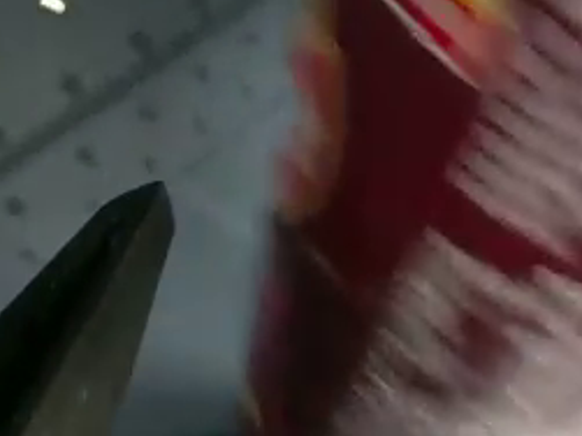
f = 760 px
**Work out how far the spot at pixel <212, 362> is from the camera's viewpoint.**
Around 24.3 centimeters.

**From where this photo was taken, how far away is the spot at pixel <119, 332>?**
Around 10.6 centimeters.

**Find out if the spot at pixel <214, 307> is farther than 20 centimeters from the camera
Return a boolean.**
True

